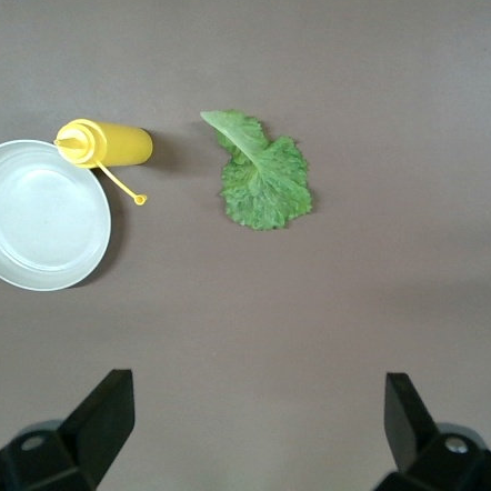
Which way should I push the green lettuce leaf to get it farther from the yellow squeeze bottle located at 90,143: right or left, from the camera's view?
right
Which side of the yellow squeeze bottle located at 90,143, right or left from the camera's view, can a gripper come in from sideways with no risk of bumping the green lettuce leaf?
left
